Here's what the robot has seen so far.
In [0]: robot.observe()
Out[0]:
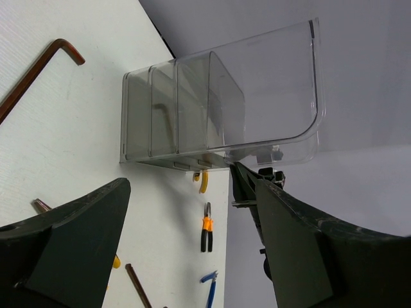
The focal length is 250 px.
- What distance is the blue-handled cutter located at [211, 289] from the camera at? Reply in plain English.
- The blue-handled cutter located at [211, 289] lies at roughly 28.1 inches from the camera.
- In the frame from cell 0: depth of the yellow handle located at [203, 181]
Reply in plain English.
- Along the camera's viewing axis, the yellow handle located at [203, 181] is 29.2 inches out.
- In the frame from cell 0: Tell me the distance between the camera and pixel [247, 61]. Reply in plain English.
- The camera is separated from pixel [247, 61] by 14.8 inches.
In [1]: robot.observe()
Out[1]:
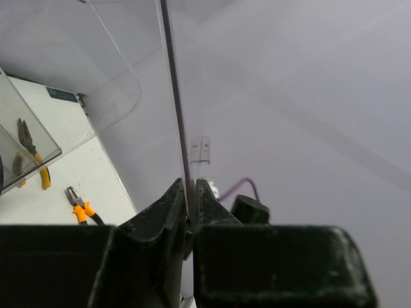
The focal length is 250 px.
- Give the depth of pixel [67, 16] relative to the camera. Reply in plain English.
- The distance from the camera to pixel [67, 16] is 19.7 inches.
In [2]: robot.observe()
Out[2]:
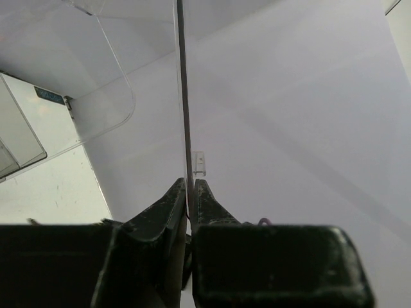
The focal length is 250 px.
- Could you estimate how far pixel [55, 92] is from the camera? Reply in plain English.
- The depth of pixel [55, 92] is 29.6 inches.
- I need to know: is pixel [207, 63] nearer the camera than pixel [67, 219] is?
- No
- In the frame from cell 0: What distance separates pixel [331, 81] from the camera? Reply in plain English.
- Relative to the camera, pixel [331, 81] sits at a depth of 27.3 inches.
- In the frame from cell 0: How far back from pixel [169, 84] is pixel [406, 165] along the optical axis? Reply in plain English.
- Behind pixel [169, 84], at a greater camera distance, sits pixel [406, 165], by 17.2 inches.
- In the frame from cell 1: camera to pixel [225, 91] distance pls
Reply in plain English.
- The camera depth at pixel [225, 91] is 29.5 inches.
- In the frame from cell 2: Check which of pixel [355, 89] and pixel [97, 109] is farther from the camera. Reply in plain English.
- Comparing pixel [355, 89] with pixel [97, 109], the object at greater depth is pixel [97, 109].
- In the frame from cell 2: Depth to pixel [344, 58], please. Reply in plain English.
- In camera coordinates, pixel [344, 58] has a depth of 28.2 inches.
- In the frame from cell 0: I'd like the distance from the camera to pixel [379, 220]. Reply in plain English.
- Pixel [379, 220] has a depth from the camera of 31.7 inches.
